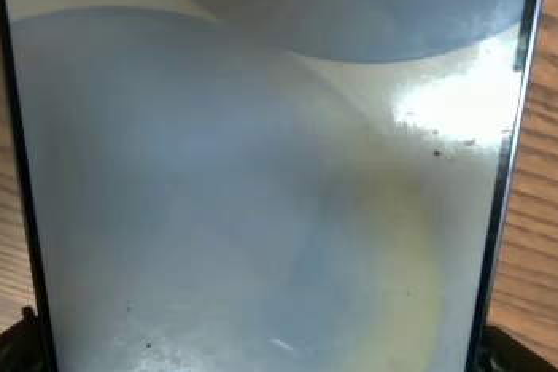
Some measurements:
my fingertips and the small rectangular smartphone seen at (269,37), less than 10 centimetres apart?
Yes
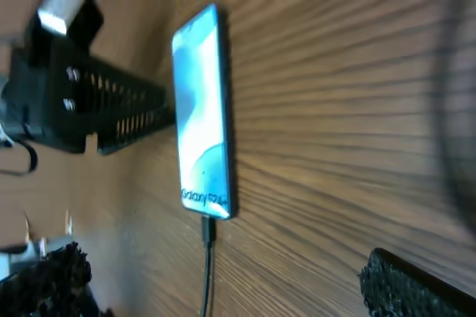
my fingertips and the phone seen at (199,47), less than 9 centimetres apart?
No
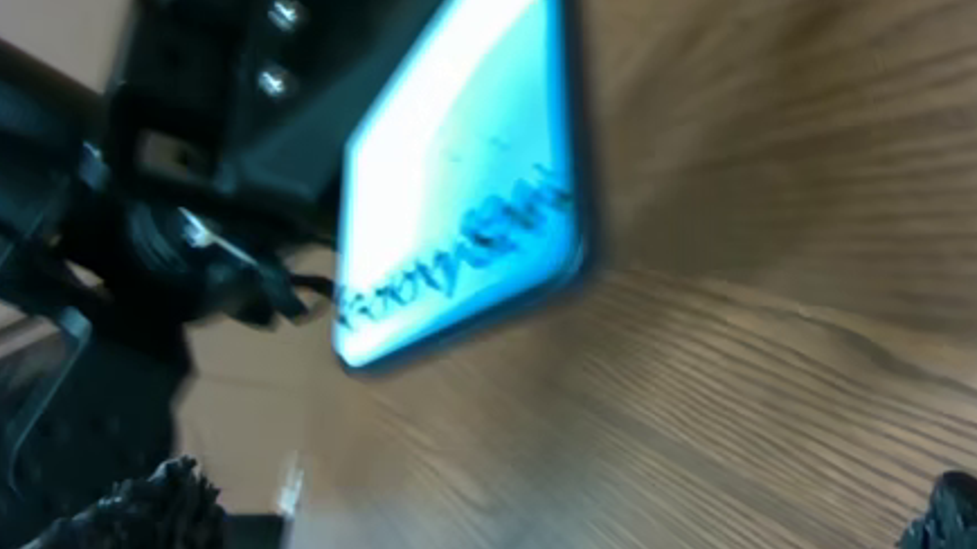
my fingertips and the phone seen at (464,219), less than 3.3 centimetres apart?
No
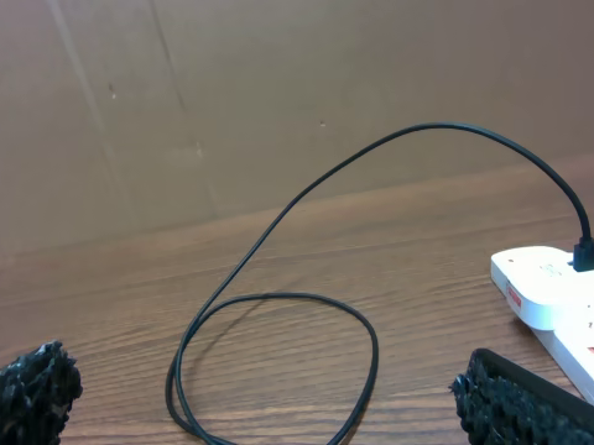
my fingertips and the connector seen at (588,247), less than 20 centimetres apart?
No
